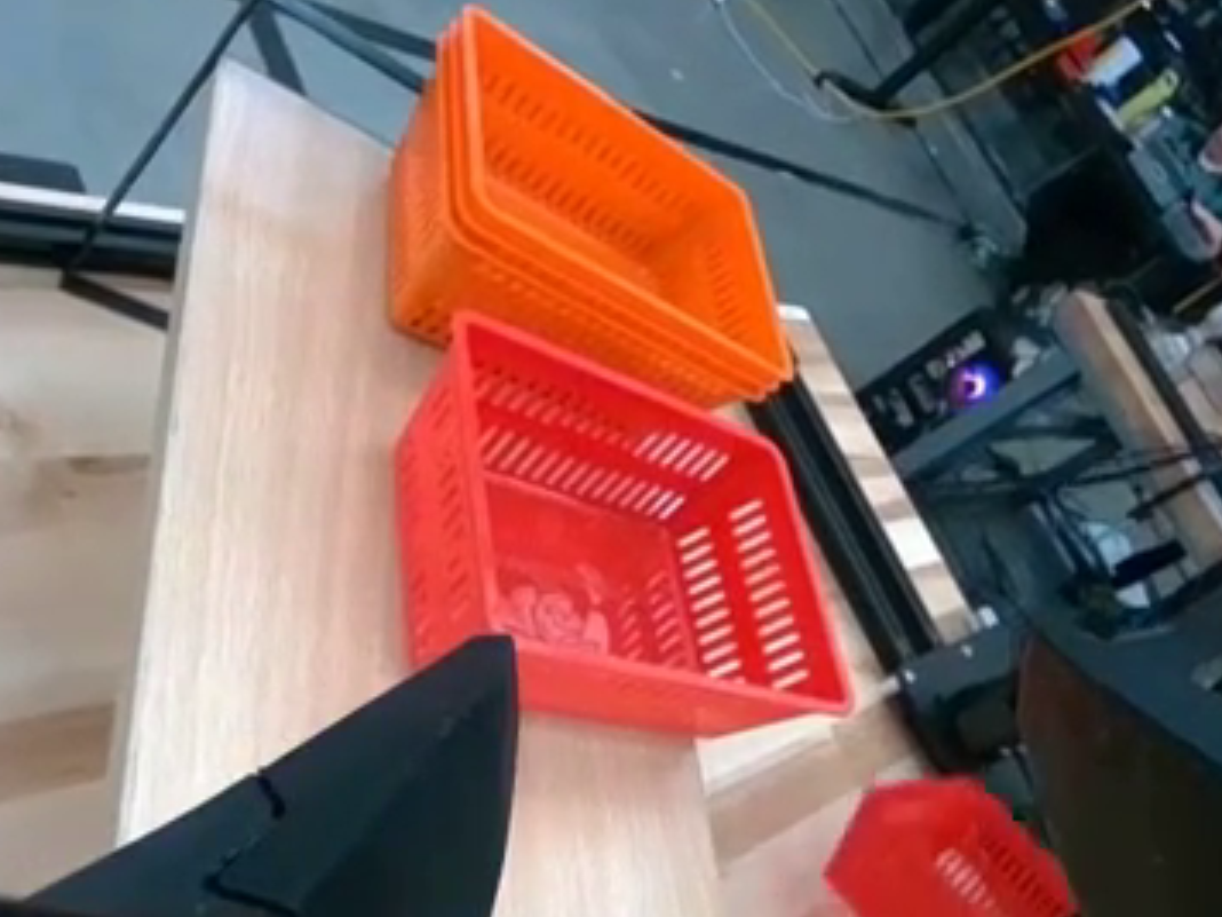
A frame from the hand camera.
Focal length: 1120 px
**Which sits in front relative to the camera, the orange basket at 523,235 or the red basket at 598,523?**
The orange basket

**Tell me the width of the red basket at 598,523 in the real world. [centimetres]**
15.5 cm

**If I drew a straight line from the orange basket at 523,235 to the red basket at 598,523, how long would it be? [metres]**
0.113 m

